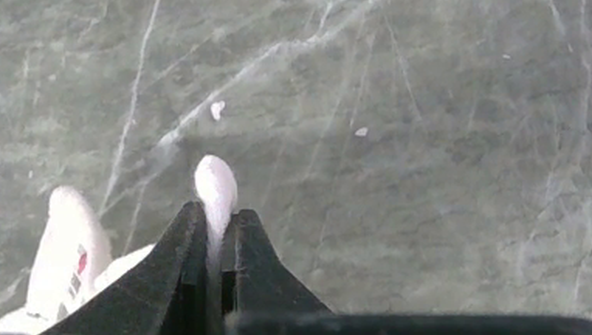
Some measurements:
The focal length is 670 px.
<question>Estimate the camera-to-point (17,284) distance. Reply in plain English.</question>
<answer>It's 0.359 meters away.</answer>
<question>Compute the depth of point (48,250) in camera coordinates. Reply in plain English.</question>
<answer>Close to 0.330 meters.</answer>
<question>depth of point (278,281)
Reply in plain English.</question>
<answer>0.098 meters.</answer>
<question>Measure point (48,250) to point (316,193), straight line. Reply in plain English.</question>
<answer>0.137 meters</answer>
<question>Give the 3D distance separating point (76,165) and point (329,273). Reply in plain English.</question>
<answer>Around 0.151 meters, point to point.</answer>
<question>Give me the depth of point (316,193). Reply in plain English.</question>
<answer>Approximately 0.329 meters.</answer>
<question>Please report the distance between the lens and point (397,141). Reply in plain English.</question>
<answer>Looks like 0.324 meters.</answer>
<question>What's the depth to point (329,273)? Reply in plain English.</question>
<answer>Approximately 0.320 meters.</answer>
